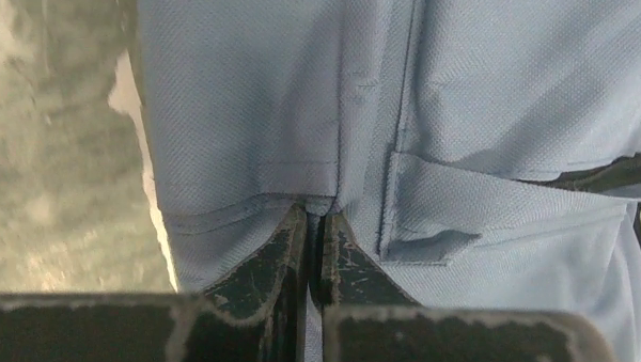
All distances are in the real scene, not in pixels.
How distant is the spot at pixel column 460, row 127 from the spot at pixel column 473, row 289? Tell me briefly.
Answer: ~8.1cm
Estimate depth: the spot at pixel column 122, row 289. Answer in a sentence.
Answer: The camera is 18.7cm from the spot at pixel column 122, row 289.
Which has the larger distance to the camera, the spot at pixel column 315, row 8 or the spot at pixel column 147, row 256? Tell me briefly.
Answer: Farther: the spot at pixel column 147, row 256
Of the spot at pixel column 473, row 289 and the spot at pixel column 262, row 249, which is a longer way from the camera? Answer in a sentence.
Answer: The spot at pixel column 473, row 289, it's more distant.
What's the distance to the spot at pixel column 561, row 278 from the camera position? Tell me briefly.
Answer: Depth: 25.3cm.
